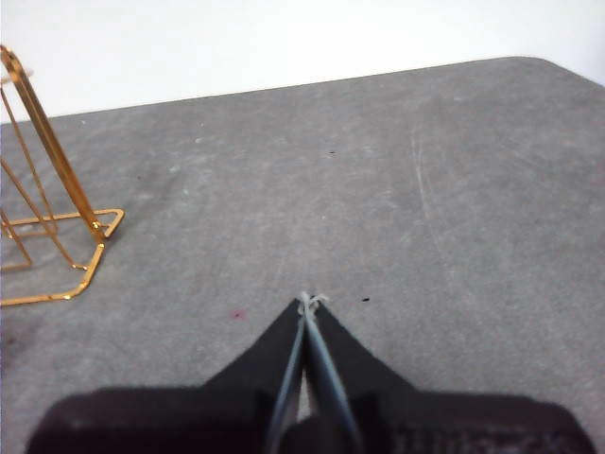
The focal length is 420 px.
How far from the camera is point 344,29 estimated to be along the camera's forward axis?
0.678 m

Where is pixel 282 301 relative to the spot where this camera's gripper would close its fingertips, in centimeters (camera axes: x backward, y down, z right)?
(-17.5, 2.3, -2.0)

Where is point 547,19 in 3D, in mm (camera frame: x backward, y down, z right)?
(-687, -332, 383)

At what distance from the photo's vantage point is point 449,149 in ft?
1.505

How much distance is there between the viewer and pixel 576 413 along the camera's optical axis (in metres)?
0.211

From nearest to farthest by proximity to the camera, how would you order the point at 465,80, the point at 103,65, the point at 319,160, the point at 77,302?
1. the point at 77,302
2. the point at 319,160
3. the point at 465,80
4. the point at 103,65

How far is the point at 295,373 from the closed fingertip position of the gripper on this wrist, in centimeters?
2.4

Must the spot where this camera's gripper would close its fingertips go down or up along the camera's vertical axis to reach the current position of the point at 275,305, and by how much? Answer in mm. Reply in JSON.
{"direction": "down", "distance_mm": 26}

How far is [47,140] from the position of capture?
1.055ft

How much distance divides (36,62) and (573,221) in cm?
76.2

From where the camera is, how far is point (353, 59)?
704 millimetres

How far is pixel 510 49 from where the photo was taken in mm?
711

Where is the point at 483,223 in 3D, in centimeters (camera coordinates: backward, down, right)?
(-34.5, -0.2, 14.0)

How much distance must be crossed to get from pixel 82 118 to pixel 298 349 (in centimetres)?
71.0

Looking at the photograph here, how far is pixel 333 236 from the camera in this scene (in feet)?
1.158

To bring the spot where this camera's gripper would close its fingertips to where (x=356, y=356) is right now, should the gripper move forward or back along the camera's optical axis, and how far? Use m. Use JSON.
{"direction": "back", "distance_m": 0.031}

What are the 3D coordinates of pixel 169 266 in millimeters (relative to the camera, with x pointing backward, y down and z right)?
(-345, 33, -113)

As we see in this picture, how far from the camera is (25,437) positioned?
0.763ft

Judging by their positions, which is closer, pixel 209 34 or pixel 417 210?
pixel 417 210

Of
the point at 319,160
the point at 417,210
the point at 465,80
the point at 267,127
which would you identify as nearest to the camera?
the point at 417,210

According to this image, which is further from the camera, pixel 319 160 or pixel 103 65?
pixel 103 65

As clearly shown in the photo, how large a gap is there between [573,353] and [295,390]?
206 mm

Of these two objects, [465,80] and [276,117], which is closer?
[276,117]

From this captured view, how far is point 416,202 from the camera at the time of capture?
0.381m

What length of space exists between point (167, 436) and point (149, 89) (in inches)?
29.23

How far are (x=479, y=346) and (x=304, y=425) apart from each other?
0.180 meters

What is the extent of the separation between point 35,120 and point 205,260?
0.525 feet
